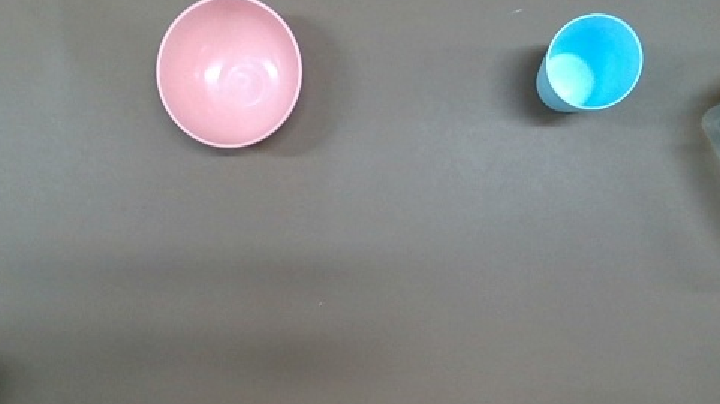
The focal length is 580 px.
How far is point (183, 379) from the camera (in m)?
0.608
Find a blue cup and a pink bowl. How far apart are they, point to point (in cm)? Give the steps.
Blue cup: at (593, 63), depth: about 53.0 cm
Pink bowl: at (229, 60), depth: about 55.2 cm
Difference in the image plane: about 33.9 cm
Depth difference = 55.2 - 53.0 = 2.2 cm
Straight-line distance = sqrt(difference in the image plane^2 + depth difference^2) = sqrt(33.9^2 + 2.2^2) = 34.0 cm
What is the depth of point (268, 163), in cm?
57.7
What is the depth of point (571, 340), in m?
0.570
